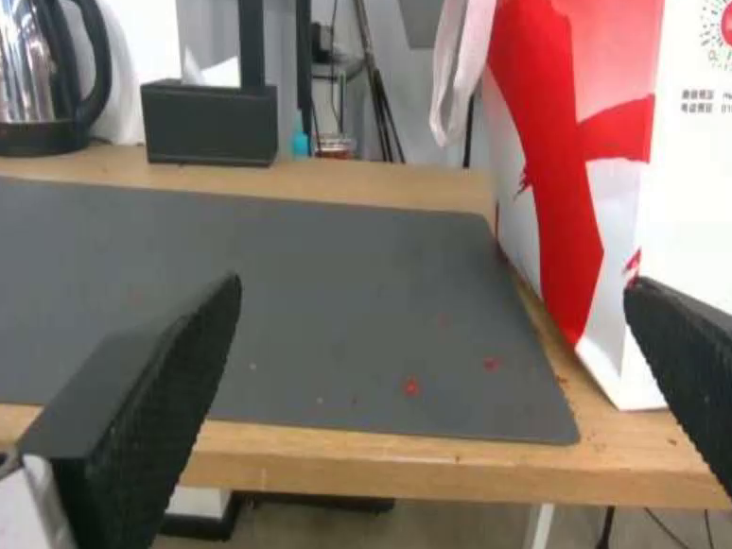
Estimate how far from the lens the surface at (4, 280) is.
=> 42.4 cm
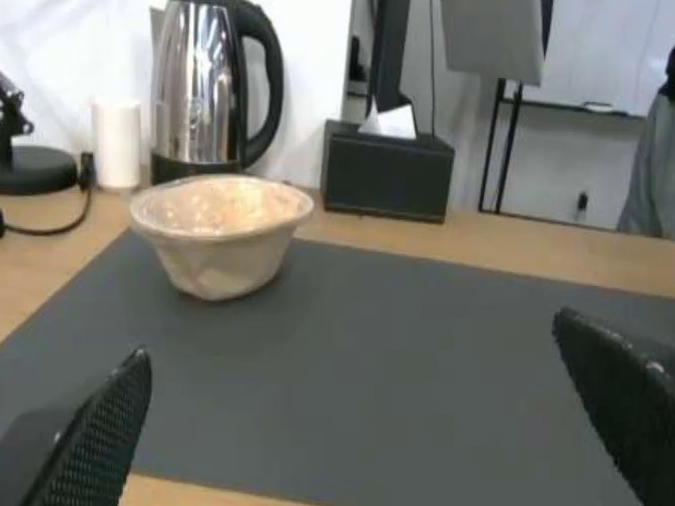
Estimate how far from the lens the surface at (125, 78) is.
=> 86.8 cm
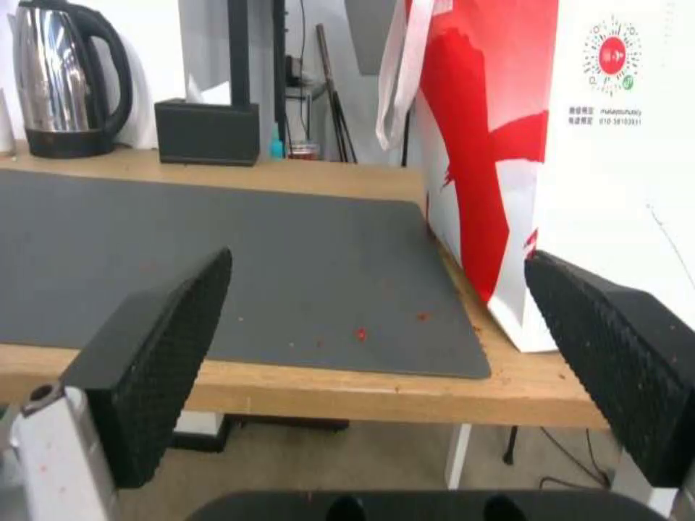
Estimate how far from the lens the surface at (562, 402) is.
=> 27.7 cm
